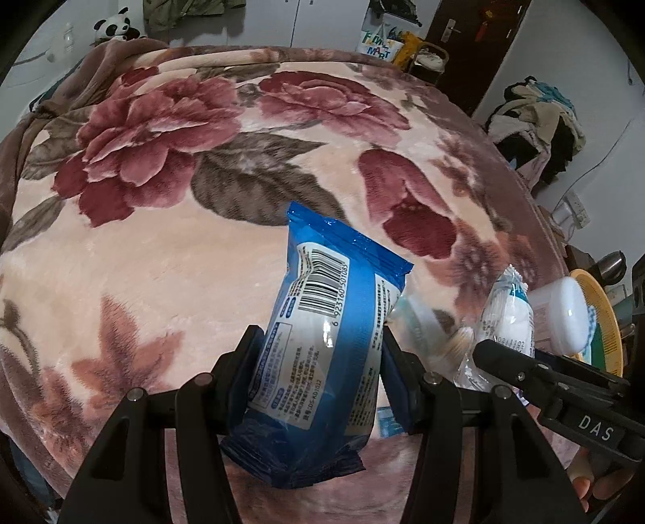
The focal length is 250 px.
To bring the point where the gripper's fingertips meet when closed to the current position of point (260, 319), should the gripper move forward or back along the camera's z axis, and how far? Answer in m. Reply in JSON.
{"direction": "forward", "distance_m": 0.120}

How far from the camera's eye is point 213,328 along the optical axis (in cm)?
23.7

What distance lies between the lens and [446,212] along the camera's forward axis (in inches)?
15.26

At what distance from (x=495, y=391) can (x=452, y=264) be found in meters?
0.296

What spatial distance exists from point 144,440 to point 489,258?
1.487ft

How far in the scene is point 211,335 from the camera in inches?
9.20

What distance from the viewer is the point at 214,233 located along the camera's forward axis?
30.1 cm

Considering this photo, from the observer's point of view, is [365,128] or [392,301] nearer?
[392,301]

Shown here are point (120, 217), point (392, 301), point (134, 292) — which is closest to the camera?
point (392, 301)

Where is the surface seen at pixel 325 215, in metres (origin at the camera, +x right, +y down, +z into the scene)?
(0.006, -0.076, 0.341)

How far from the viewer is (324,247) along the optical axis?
0.106m

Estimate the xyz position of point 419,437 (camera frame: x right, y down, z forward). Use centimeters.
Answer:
(10.7, 18.2, 20.9)

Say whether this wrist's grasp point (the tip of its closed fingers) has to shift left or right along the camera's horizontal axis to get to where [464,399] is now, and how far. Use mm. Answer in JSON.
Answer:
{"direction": "right", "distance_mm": 49}

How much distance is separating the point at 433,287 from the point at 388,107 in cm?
54.9

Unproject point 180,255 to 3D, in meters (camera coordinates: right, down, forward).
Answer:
(-0.170, -0.017, 0.265)

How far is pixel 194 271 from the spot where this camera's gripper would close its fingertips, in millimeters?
195

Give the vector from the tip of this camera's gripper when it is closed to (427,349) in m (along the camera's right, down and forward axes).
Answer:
(0.122, 0.056, 0.126)

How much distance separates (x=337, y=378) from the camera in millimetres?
84

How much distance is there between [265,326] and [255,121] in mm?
427

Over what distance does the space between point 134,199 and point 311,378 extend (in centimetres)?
42.1

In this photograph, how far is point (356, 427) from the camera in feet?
0.277

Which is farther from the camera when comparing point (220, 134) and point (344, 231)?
point (220, 134)

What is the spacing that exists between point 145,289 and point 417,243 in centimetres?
36.2

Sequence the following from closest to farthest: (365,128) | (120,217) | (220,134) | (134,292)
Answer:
(134,292), (120,217), (220,134), (365,128)

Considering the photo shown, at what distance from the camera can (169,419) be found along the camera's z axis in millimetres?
60

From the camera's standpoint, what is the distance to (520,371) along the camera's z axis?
9.3 centimetres

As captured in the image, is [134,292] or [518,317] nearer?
[518,317]
